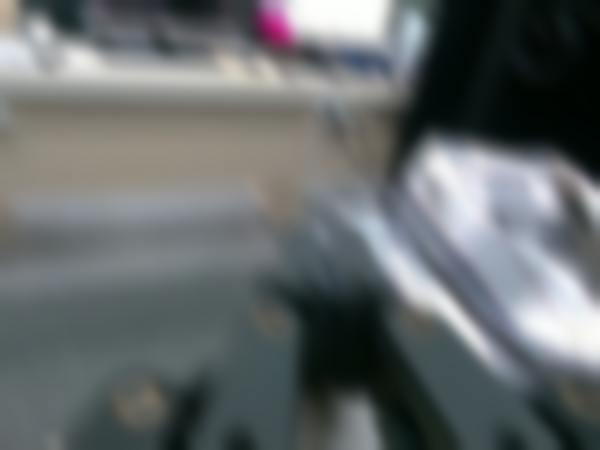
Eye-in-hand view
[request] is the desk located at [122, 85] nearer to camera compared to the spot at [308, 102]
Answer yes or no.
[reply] yes
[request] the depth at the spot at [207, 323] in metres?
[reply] approx. 1.38 m
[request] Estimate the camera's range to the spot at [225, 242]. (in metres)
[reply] approx. 1.85 m
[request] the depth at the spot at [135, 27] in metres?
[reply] approx. 1.51 m
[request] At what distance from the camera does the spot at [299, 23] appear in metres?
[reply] approx. 1.72 m
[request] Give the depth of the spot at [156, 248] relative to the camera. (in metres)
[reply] approx. 1.74 m
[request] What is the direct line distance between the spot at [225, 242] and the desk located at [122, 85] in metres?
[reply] approx. 0.84 m
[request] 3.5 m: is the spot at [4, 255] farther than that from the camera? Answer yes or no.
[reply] no
